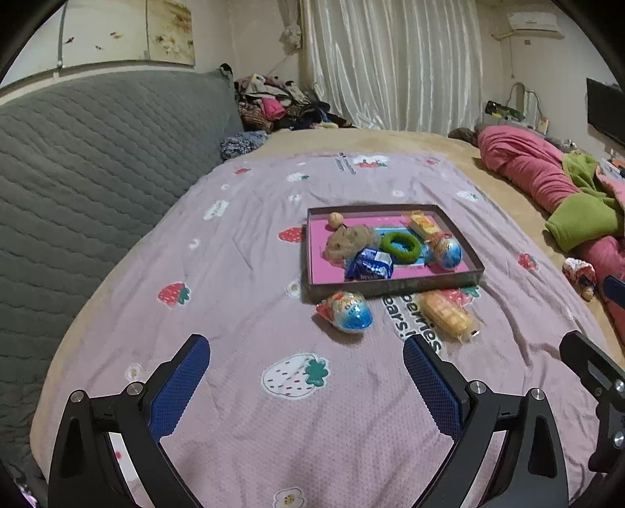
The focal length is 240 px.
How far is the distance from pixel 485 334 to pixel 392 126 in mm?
2662

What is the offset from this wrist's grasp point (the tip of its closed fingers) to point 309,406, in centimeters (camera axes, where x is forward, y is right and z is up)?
(10.3, 0.1, -11.7)

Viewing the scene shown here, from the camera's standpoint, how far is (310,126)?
65.06 inches

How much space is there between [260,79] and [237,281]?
202.4 cm

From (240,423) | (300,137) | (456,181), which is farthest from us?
(300,137)

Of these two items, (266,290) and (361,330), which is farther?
(266,290)

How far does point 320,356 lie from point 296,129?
1.793 meters

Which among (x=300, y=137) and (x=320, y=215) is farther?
(x=300, y=137)

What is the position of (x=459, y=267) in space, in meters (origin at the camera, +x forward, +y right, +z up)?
(0.382, 0.276, 0.001)

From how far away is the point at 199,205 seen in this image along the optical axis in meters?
0.628

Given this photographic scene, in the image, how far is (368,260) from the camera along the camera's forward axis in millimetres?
382

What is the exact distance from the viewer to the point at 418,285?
349mm

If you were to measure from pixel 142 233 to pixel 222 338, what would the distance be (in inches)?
20.11

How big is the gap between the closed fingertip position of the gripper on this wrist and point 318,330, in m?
0.194

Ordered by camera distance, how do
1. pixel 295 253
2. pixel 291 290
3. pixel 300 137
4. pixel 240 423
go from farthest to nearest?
pixel 300 137, pixel 295 253, pixel 291 290, pixel 240 423

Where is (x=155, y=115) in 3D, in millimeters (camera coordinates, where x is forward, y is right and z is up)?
(627, -570, 566)

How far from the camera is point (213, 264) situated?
0.432 metres

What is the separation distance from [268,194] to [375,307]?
1.459ft

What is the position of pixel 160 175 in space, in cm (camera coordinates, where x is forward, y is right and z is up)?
(67.9, -51.5, 32.0)

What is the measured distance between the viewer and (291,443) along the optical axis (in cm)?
20.1

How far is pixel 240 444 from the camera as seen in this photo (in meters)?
0.199

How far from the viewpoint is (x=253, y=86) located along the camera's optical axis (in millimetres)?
1541

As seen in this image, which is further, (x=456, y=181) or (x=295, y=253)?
(x=456, y=181)

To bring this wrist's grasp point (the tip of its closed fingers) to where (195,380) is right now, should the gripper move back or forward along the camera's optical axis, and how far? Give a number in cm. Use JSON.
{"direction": "back", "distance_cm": 3.9}

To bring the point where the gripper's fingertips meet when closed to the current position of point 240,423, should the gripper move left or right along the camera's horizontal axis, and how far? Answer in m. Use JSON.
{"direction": "left", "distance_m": 0.075}

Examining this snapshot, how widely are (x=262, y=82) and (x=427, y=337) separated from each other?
7.234 feet

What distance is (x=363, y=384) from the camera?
25.1 centimetres
